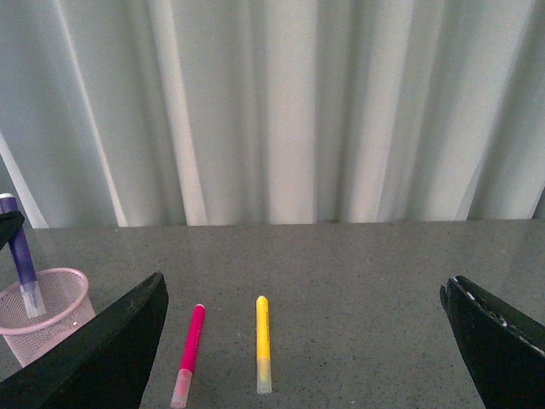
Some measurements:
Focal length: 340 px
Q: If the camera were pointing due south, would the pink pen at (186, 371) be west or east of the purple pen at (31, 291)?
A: West
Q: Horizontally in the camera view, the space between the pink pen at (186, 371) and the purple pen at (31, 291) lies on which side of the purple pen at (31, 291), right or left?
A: Right
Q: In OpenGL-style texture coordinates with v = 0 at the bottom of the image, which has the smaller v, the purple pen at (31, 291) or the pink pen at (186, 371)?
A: The pink pen
